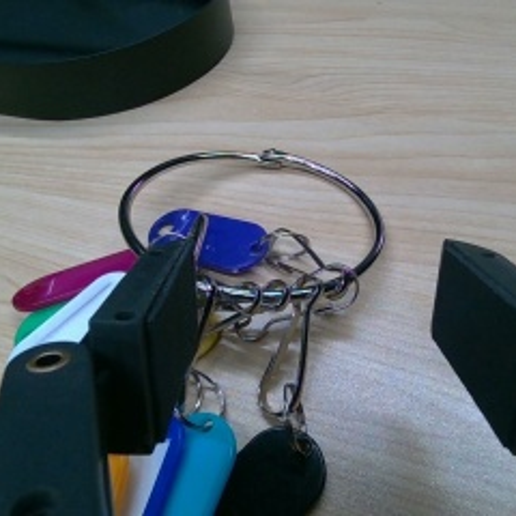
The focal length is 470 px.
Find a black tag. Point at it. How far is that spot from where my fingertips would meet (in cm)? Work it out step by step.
Where the fingertips would meet: at (315, 285), depth: about 11.2 cm
Black tag: at (287, 476), depth: about 11.1 cm
Forward = object depth - fingertip depth = 11.1 - 11.2 = -0.1 cm
Right of the fingertips: about -0.7 cm
Down from the fingertips: about 4.6 cm
Straight-line distance = sqrt(forward^2 + right^2 + down^2) = sqrt((-0.1)^2 + (-0.7)^2 + 4.6^2) = 4.7 cm
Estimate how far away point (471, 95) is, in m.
0.215
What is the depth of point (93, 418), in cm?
5.6
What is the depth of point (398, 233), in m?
0.164
